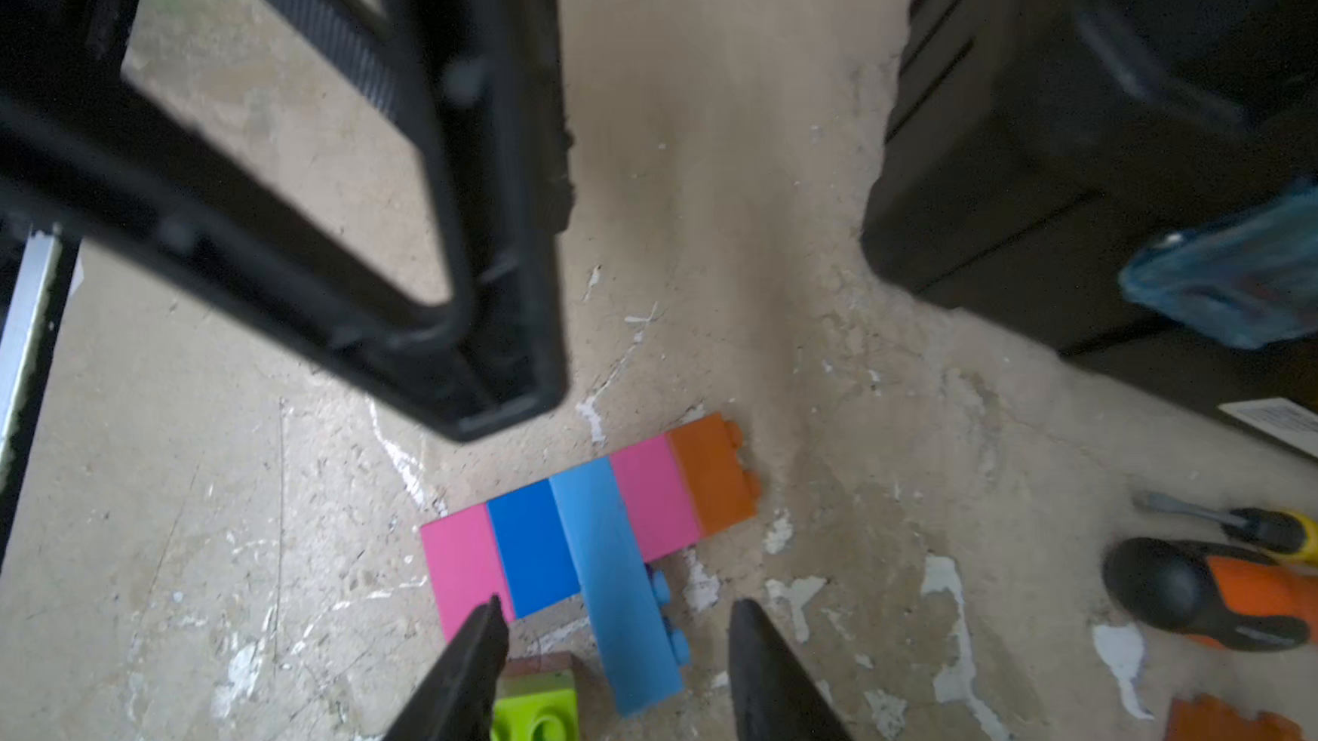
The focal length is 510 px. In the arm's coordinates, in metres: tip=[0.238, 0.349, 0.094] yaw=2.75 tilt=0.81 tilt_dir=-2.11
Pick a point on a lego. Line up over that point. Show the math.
Lego: pixel (537, 564)
Where the gripper would land: (587, 598)
Offset right in the image ≈ -0.014 m
Offset up in the image ≈ 0.008 m
Image right, in the arm's axes = (cos(yaw), sin(yaw)) = (cos(2.75), sin(2.75)) = (-0.924, 0.382)
Image up, in the arm's axes = (-sin(yaw), cos(yaw)) = (-0.382, -0.924)
Move = offset right × image right + offset up × image up = -0.014 × (-0.924, 0.382) + 0.008 × (-0.382, -0.924) = (0.010, -0.013) m
New position = tip + move = (0.238, 0.349) + (0.010, -0.013) = (0.248, 0.336) m
Distance to move = √(0.010² + (-0.013)²) = 0.016 m
Lined up already (within 0.02 m)? 0.016 < 0.02, so yes
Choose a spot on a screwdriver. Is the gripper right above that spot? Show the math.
Screwdriver: pixel (1216, 593)
Where the gripper would land: (587, 598)
Offset right in the image ≈ 0.207 m
Offset up in the image ≈ 0.000 m
Image right, in the arm's axes = (cos(yaw), sin(yaw)) = (cos(2.75), sin(2.75)) = (-0.924, 0.382)
Image up, in the arm's axes = (-sin(yaw), cos(yaw)) = (-0.382, -0.924)
Move = offset right × image right + offset up × image up = 0.207 × (-0.924, 0.382) + 0.000 × (-0.382, -0.924) = (-0.191, 0.079) m
New position = tip + move = (0.238, 0.349) + (-0.191, 0.079) = (0.047, 0.428) m
Distance to move = √((-0.191)² + 0.079²) = 0.207 m
Lined up (within 0.02 m)? 0.207 ≥ 0.02, so no
